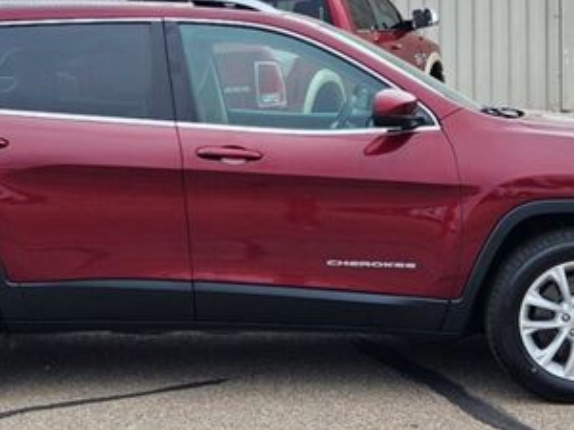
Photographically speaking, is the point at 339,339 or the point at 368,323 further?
the point at 339,339

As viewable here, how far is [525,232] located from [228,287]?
130cm

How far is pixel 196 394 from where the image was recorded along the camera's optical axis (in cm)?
494

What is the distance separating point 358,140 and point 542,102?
12.3m

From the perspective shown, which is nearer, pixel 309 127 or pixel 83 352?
pixel 309 127

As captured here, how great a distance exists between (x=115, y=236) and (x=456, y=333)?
1519mm

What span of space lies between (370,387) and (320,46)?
1548mm

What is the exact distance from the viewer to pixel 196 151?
4.72 meters

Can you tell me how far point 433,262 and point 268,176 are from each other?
2.56ft

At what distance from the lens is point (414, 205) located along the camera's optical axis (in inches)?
185

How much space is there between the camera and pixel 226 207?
4712 millimetres

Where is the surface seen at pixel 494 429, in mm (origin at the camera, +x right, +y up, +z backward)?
(817, -845, -4429)

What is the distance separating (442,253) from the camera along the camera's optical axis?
185 inches

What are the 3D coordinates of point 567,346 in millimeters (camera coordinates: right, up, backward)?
(1186, -559, -4770)

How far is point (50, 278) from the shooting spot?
4.75 metres

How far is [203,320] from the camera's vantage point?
4.79 m

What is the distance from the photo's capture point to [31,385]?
5.12 metres

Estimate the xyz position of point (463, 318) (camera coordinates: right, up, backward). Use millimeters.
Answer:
(752, -439, -4772)

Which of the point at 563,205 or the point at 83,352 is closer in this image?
the point at 563,205

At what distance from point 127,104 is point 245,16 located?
0.67m

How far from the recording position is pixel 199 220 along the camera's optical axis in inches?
186
